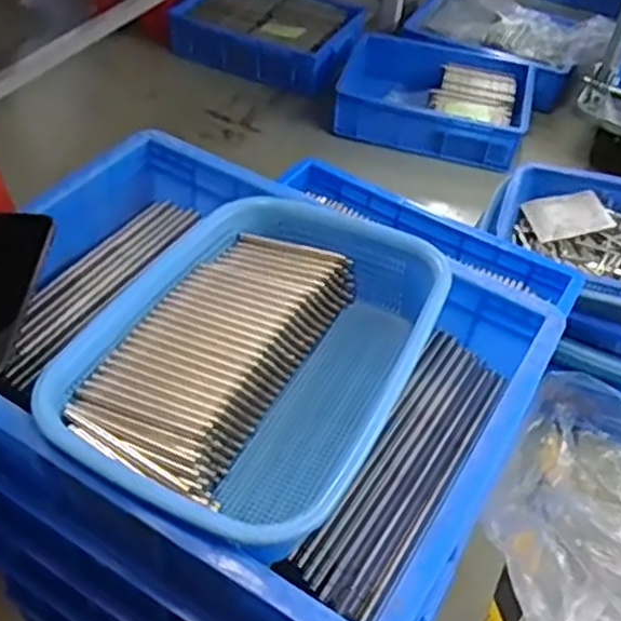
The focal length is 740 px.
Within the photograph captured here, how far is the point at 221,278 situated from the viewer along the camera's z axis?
59.2cm

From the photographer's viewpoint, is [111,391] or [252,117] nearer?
[111,391]

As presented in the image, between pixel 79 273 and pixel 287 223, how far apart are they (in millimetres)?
183

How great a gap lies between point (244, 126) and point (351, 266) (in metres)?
1.084

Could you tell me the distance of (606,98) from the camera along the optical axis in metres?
1.508

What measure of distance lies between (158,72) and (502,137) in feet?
2.487

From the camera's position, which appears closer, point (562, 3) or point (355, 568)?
point (355, 568)

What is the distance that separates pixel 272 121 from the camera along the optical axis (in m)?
1.619

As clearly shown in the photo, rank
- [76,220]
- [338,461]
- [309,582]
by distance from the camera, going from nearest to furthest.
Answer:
[309,582] → [338,461] → [76,220]

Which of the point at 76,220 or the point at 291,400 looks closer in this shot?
the point at 291,400

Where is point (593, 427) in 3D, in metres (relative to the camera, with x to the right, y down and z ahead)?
(0.411, 0.170, 1.078)

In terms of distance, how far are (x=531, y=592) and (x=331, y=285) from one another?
0.497 m

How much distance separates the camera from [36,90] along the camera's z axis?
1477 millimetres

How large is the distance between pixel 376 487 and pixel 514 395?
11.2 cm

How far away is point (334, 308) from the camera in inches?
23.95

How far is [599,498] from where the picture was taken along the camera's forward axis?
1028 mm

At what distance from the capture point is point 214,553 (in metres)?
0.403

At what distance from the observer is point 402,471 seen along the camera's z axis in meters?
0.520

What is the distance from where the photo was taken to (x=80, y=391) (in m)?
0.486

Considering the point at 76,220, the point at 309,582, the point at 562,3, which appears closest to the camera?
the point at 309,582

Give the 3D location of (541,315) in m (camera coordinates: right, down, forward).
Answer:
(0.172, 0.004, 0.551)

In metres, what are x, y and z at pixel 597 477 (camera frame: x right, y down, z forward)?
(0.403, 0.235, 1.039)

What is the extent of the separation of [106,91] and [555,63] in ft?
3.304
